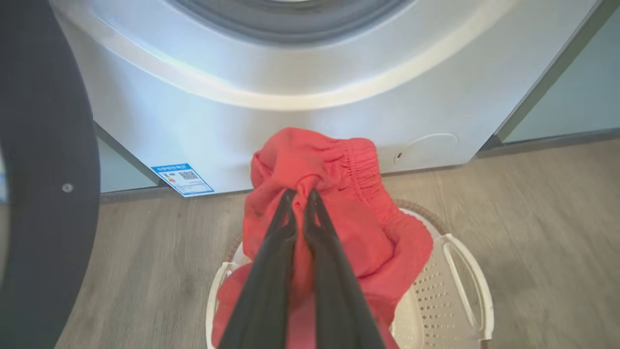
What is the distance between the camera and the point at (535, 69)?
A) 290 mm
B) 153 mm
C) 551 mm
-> A
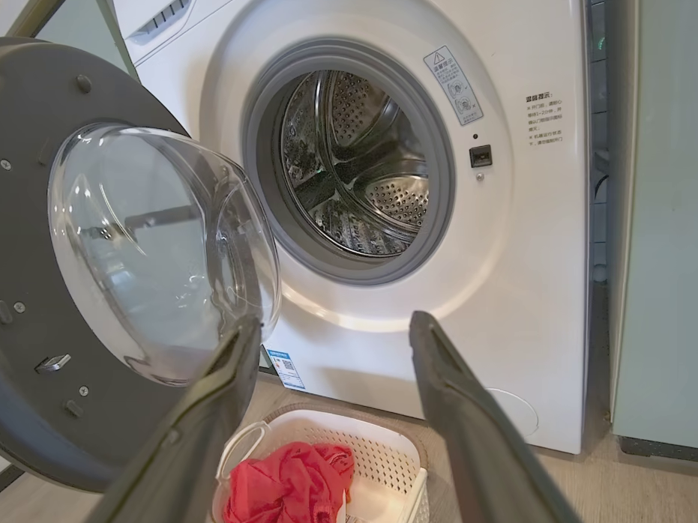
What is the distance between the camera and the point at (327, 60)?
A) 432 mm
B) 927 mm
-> A
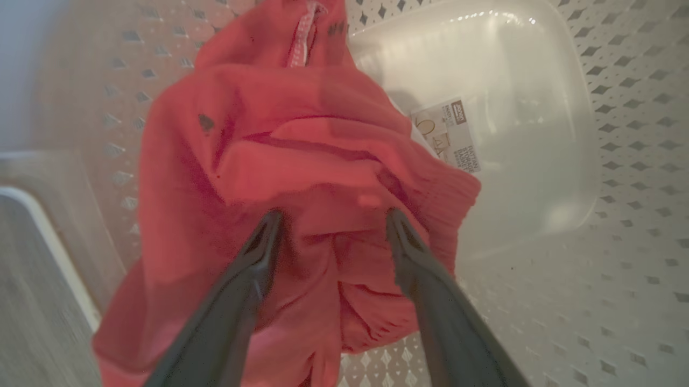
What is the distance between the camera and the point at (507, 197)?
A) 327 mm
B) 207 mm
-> B
